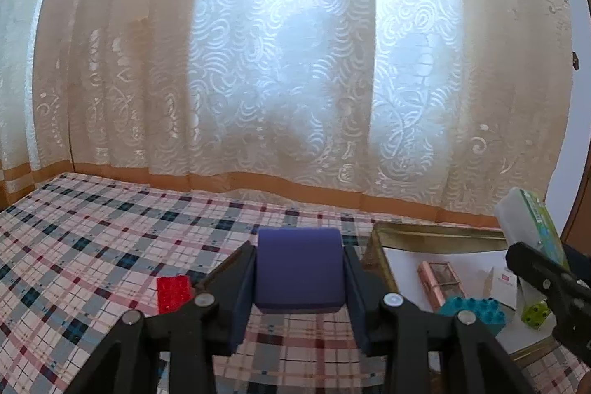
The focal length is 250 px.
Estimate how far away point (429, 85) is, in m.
0.304
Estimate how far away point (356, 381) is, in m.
0.145
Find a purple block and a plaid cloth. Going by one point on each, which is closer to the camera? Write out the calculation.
Purple block: pixel (300, 272), depth ~ 10.2 cm
Plaid cloth: pixel (313, 382), depth ~ 14.3 cm
Comparison: 10.2 < 14.3
Closer: purple block
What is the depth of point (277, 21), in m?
0.318
